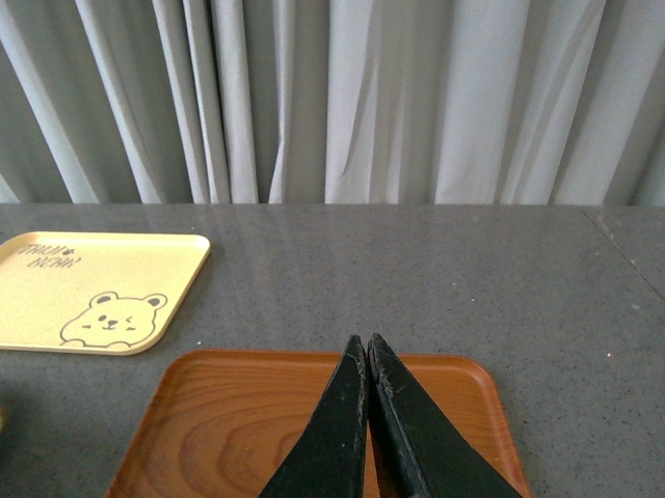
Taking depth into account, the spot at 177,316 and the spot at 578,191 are 62.5 centimeters apart.
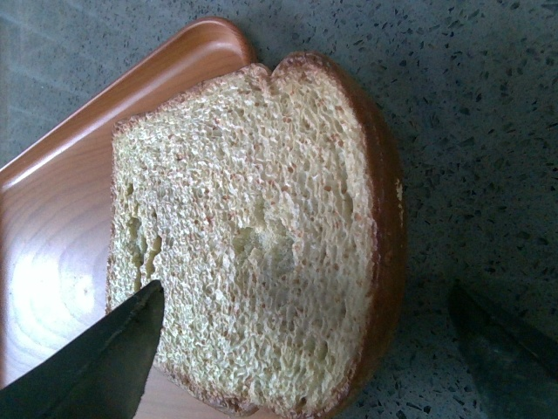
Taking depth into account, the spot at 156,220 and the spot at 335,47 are 9.6 centimeters apart.
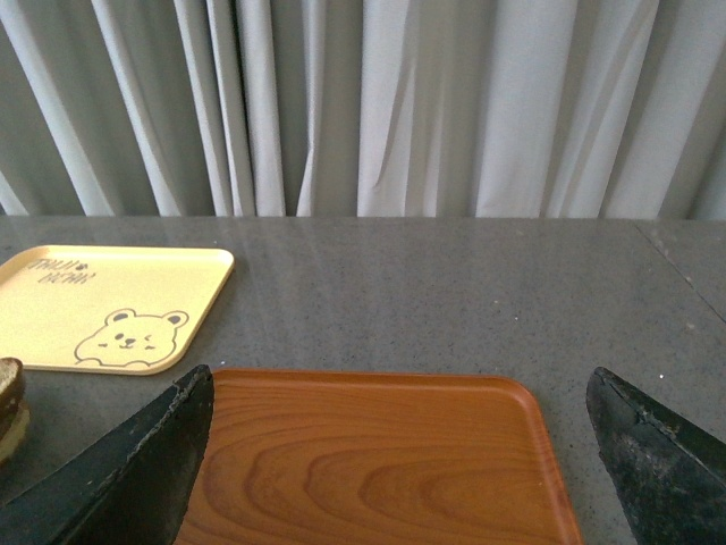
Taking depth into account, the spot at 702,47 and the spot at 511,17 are 23.0 centimeters apart.
